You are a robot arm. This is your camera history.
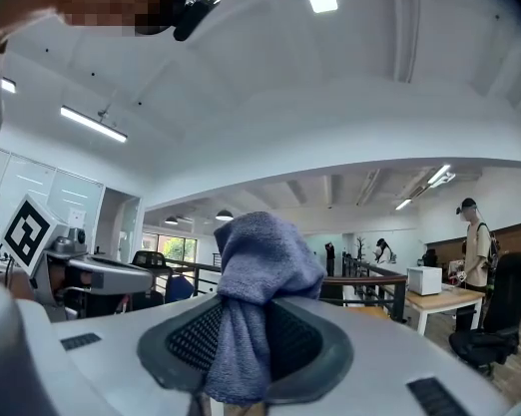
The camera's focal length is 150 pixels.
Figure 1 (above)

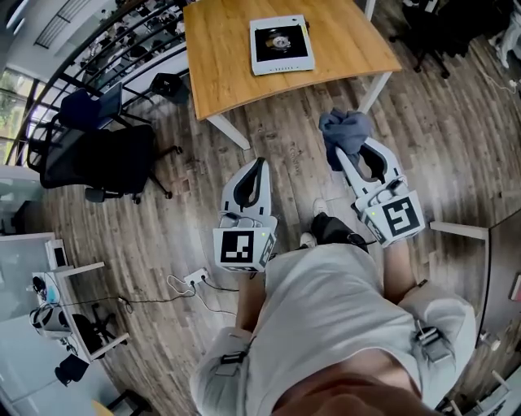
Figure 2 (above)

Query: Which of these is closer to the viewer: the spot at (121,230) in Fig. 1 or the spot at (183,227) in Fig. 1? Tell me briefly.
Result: The spot at (121,230) in Fig. 1.
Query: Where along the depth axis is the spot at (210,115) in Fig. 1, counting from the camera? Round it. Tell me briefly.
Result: Approximately 2.6 m.
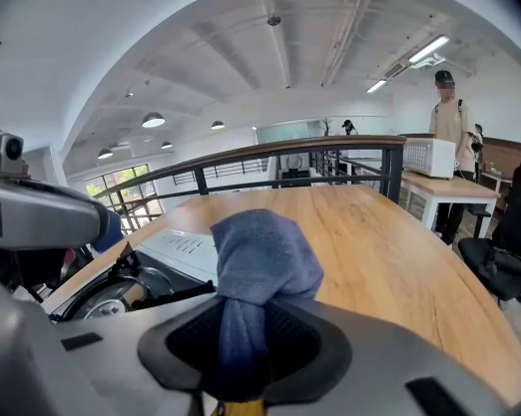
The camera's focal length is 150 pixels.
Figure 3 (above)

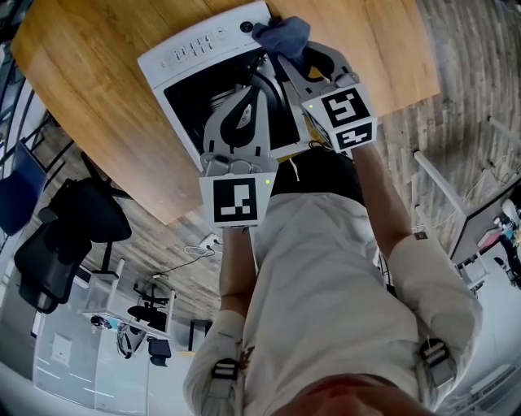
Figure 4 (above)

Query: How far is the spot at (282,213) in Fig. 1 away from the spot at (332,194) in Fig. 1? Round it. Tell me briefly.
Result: Best guess: 2.5 m.
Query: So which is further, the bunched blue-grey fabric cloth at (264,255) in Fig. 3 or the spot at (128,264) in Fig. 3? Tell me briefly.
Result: It would be the spot at (128,264) in Fig. 3.
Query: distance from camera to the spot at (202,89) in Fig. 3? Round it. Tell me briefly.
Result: Looks like 4.0 m.
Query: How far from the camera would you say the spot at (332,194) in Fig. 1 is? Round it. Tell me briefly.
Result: It's roughly 5.7 m from the lens.
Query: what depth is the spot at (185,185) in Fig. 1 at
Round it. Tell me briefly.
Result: About 2.6 m from the camera.
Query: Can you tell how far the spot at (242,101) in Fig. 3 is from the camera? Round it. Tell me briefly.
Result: About 5.2 m from the camera.
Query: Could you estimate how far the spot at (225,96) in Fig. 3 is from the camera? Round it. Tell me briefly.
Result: Around 5.0 m.
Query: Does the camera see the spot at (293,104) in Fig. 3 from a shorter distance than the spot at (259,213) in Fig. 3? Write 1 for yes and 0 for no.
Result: 0
